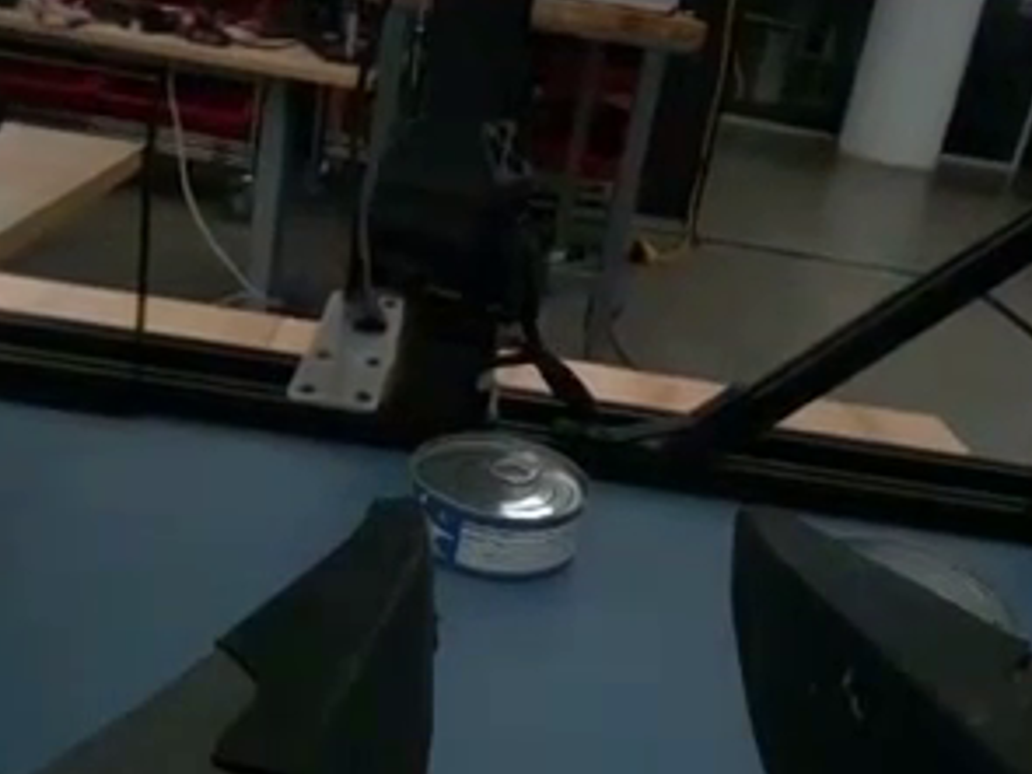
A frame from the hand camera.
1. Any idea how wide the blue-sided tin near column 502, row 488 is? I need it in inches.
3.0in.
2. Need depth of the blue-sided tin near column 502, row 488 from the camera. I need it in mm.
531mm.
